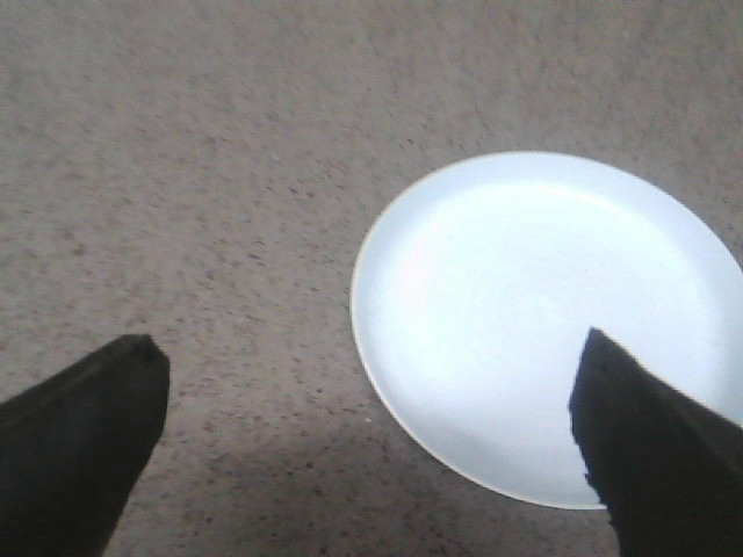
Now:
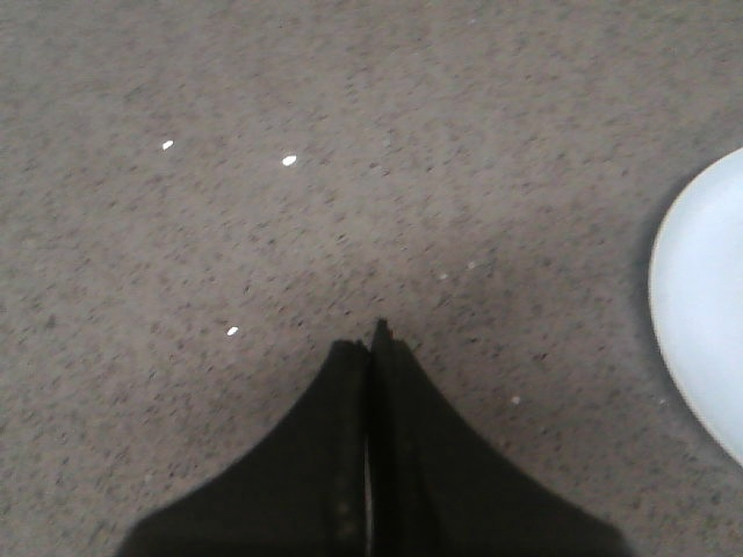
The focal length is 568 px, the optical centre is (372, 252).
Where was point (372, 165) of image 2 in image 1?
[405, 142]
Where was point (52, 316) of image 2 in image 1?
[87, 242]
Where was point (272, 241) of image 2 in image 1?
[310, 194]
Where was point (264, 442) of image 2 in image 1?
on the gripper
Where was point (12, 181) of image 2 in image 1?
[63, 134]
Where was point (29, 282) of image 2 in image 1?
[67, 213]
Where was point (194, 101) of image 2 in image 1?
[245, 87]
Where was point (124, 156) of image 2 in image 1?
[175, 121]
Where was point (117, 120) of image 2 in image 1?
[172, 95]
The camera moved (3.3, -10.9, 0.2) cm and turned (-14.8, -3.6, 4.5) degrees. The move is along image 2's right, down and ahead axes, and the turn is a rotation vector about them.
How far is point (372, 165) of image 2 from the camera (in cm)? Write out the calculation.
Match in image 1: (405, 142)
Lens distortion: small
Corrected for the turn = (405, 142) rotated by (14.8, 3.6, -4.5) degrees = (430, -27)
Shift in y = -27 - 165 = -192 px
Pixels from centre = -27 - 252 = -279 px
Depth = (focal length * move down - pixels from centre * move ahead) / shift = (568 * (-10.9) - (-279) * 0.2) / (-192) = (-6191.2 - (-55.8)) / (-192) = -6135.4 / (-192) = 32.0 cm
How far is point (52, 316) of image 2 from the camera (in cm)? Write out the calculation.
Match in image 1: (87, 242)
Lens distortion: small
Corrected for the turn = (87, 242) rotated by (14.8, 3.6, -4.5) degrees = (116, 115)
Shift in y = 115 - 316 = -201 px
Pixels from centre = 115 - 252 = -137 px
Depth = (focal length * move down - pixels from centre * move ahead) / shift = (568 * (-10.9) - (-137) * 0.2) / (-201) = (-6191.2 - (-27.4)) / (-201) = -6163.8 / (-201) = 30.7 cm
